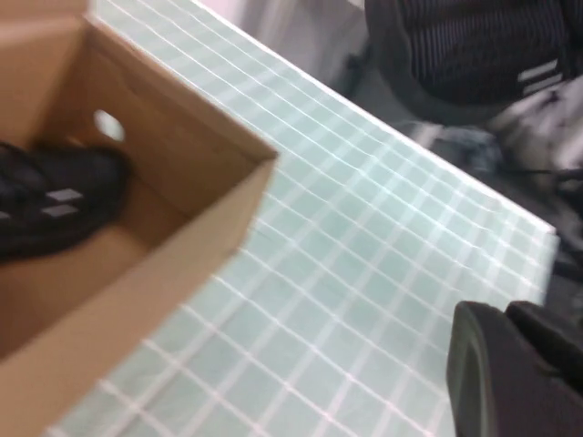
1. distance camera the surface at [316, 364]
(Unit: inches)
roughly 18.0 inches
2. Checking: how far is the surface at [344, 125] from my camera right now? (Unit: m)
roughly 0.723 metres
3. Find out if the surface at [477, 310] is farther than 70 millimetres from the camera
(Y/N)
Y
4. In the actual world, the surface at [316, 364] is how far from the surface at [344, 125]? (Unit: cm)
roughly 36.7 centimetres
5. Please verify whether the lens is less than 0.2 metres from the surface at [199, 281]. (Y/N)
N
